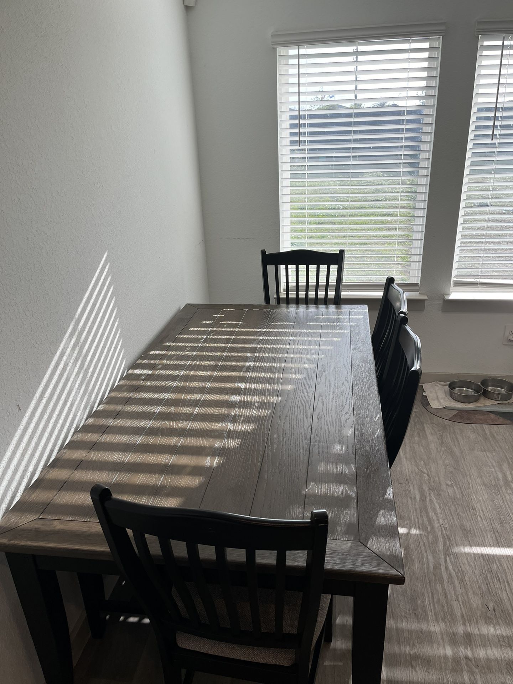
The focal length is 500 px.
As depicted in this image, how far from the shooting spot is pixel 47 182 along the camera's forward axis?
56.6 inches

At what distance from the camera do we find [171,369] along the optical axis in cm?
195

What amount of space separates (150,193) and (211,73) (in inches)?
43.0

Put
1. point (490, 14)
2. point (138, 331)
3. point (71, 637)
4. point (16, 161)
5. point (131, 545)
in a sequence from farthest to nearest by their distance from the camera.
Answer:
point (490, 14) → point (138, 331) → point (71, 637) → point (16, 161) → point (131, 545)

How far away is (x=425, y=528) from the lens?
207 cm

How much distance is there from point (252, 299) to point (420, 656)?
7.34 ft

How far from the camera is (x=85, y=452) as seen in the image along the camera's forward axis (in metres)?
1.45

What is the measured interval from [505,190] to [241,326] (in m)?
1.82

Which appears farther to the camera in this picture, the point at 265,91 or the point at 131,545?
the point at 265,91

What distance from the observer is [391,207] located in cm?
303

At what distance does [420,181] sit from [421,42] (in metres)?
0.73

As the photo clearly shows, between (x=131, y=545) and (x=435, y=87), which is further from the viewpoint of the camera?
(x=435, y=87)

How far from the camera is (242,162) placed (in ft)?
9.90

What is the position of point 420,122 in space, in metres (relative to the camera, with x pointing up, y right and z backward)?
(1.26, 0.94, -2.84)

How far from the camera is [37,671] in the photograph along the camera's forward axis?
1421 millimetres

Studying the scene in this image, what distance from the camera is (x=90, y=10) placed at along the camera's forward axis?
167 cm

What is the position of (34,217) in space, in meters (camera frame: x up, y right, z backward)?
(0.34, -0.62, -1.37)

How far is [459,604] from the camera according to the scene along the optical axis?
1740mm

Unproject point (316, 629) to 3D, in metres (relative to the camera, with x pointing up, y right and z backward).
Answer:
(-0.71, 0.15, -1.22)

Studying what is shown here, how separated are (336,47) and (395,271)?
4.36 feet

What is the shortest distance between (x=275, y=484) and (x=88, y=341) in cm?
83

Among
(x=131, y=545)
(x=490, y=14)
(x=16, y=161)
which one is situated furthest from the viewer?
(x=490, y=14)

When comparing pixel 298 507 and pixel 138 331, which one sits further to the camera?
pixel 138 331
